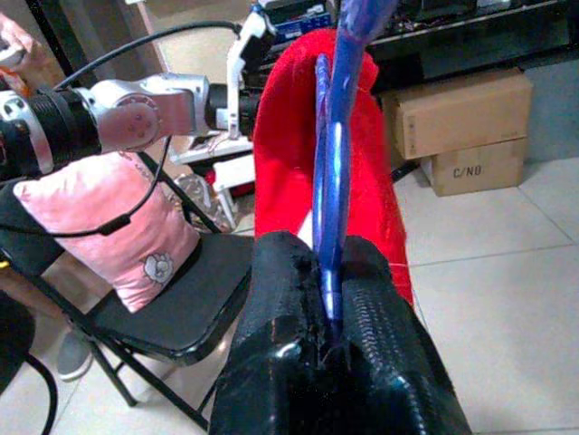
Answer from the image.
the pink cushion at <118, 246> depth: 82.1 centimeters
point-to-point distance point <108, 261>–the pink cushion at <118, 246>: 4.3 centimeters
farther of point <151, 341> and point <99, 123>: point <151, 341>
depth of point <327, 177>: 7.5 centimeters
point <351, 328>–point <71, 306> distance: 93.8 centimeters
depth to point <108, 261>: 82.0 centimeters
